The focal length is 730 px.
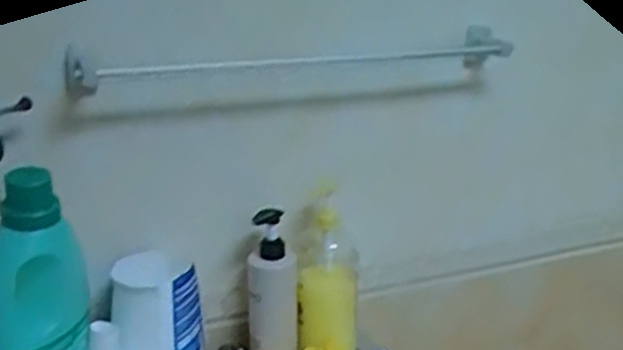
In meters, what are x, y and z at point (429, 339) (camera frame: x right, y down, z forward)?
(0.206, 0.287, 1.265)

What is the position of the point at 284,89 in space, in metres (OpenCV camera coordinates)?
(-0.039, -0.121, 1.040)

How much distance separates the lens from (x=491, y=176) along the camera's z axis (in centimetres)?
122.8

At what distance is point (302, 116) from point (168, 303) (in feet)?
1.140

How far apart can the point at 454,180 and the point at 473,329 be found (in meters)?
0.289

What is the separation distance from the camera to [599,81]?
51.11 inches

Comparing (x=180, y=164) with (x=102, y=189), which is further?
(x=180, y=164)

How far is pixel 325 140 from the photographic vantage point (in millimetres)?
1121

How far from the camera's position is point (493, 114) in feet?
3.931

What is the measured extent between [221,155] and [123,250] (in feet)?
0.638

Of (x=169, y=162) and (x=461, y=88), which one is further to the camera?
(x=461, y=88)

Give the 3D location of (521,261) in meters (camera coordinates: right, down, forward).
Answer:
(0.374, 0.153, 1.290)

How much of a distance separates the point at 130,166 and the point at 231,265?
7.81 inches

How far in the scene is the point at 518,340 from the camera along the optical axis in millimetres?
1351

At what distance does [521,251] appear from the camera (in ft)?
4.217

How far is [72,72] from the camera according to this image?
841 millimetres

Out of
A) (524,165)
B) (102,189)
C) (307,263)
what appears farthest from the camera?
(524,165)

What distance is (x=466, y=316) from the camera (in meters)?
1.285

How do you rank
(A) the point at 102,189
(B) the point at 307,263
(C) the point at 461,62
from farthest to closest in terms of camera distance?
(C) the point at 461,62
(B) the point at 307,263
(A) the point at 102,189

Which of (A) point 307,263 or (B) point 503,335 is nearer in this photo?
(A) point 307,263

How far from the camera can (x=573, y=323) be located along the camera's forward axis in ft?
4.539

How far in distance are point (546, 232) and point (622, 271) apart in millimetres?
215

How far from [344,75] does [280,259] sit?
0.945 feet
